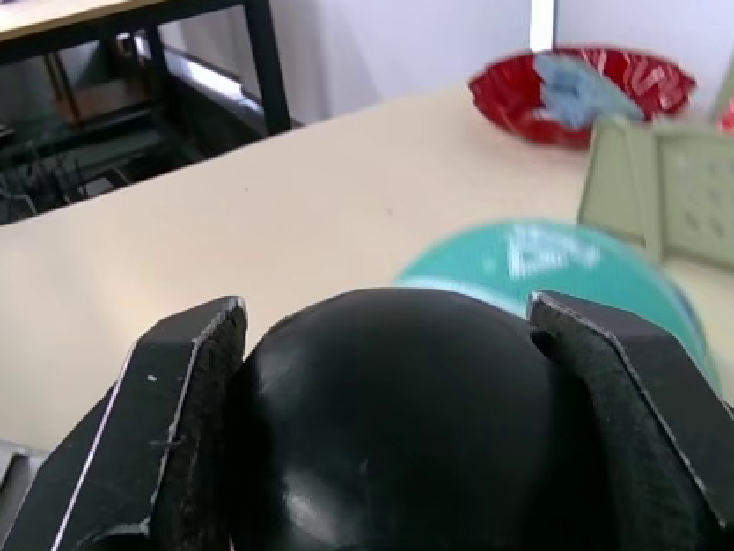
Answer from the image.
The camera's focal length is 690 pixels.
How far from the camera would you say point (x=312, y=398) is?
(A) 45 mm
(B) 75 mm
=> B
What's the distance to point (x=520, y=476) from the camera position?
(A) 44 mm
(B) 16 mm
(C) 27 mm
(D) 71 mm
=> D
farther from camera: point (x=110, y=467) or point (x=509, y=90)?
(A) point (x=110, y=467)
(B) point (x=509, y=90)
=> B
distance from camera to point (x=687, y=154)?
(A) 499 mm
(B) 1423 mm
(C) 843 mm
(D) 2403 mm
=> A
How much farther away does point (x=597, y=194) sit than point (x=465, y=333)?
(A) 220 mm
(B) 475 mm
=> B
